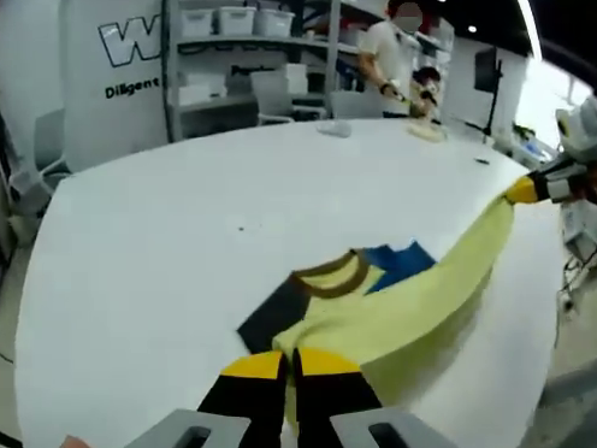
Looking at pixel [176, 69] and pixel [325, 40], the one further back is pixel [325, 40].
The 3D distance between pixel [249, 287] and pixel [84, 123] comes to 2.43m.
A string stretched from pixel [145, 137] to pixel [325, 40] would measure 2.13m.
Pixel [477, 165] sits 0.97m from the camera.
In camera coordinates, pixel [145, 137] has a depth of 2.07m.
The camera is separated from pixel [249, 287] by 0.36m.
Looking through the camera, pixel [84, 123] is about 1.57m away.
